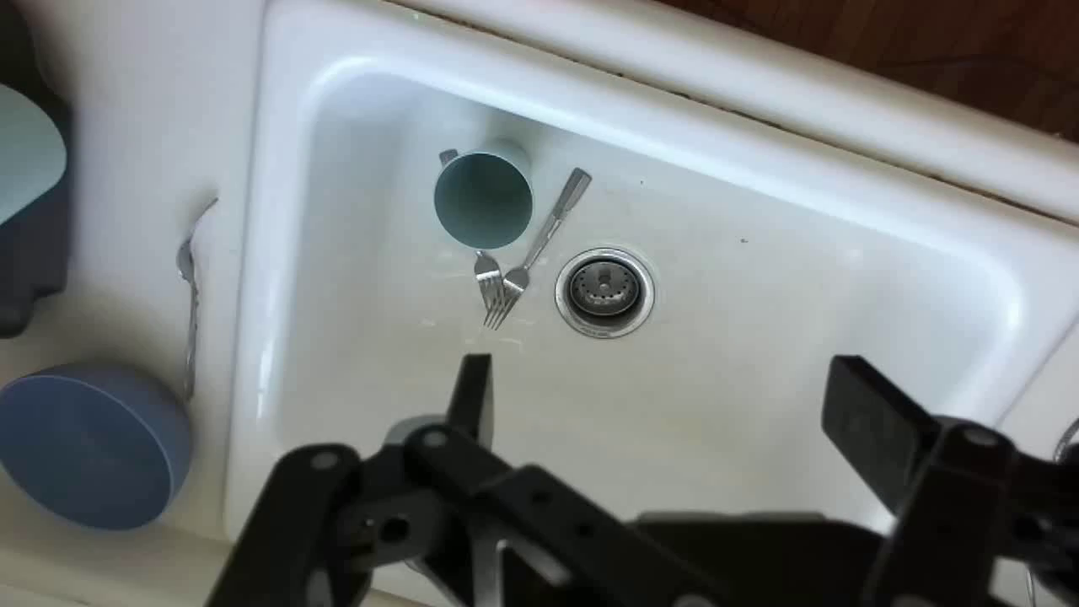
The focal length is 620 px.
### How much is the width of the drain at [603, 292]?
86 mm

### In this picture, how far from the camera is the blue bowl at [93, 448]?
617 mm

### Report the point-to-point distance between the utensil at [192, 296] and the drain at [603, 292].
363 mm

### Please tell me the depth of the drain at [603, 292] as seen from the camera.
551 mm

